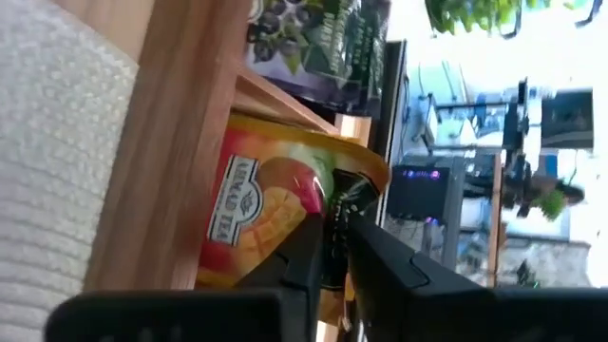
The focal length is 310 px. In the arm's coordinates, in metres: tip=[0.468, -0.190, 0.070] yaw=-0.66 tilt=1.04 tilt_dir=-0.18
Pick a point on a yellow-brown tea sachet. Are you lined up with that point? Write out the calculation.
Yellow-brown tea sachet: pixel (267, 203)
Spot straight below the gripper: (210, 214)
Gap right in the picture: about -0.015 m (measured parallel to the ground, though from here the point appears right of the landing spot)
Gap up in the picture: about 0.008 m
Picture right, in the arm's axes = (cos(yaw), sin(yaw)) = (cos(-0.66), sin(-0.66)) = (0.790, -0.613)
Picture up, in the arm's axes = (-sin(yaw), cos(yaw)) = (0.613, 0.790)
Move = gap right * picture right + gap up * picture up = -0.015 * (0.790, -0.613) + 0.008 * (0.613, 0.790) = (-0.007, 0.016) m
Goal = tip + move = (0.468, -0.190) + (-0.007, 0.016) = (0.461, -0.174) m
Length of the move = sqrt((-0.007)^2 + 0.016^2) = 0.017 m
Lined up (within 0.02 m)? 0.017 < 0.02, so yes
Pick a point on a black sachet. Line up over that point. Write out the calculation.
Black sachet: pixel (318, 39)
Spot straight below the gripper: (210, 214)
Gap right in the picture: about 0.016 m
Gap up in the picture: about 0.078 m
Picture right, in the arm's axes = (cos(yaw), sin(yaw)) = (cos(-0.66), sin(-0.66)) = (0.790, -0.613)
Picture up, in the arm's axes = (-sin(yaw), cos(yaw)) = (0.613, 0.790)
Move = gap right * picture right + gap up * picture up = 0.016 * (0.790, -0.613) + 0.078 * (0.613, 0.790) = (0.060, 0.052) m
Goal = tip + move = (0.468, -0.190) + (0.060, 0.052) = (0.528, -0.138) m
Length of the move = sqrt(0.060^2 + 0.052^2) = 0.079 m
Lined up to begin with (within 0.02 m)? 0.079 >= 0.02, so no
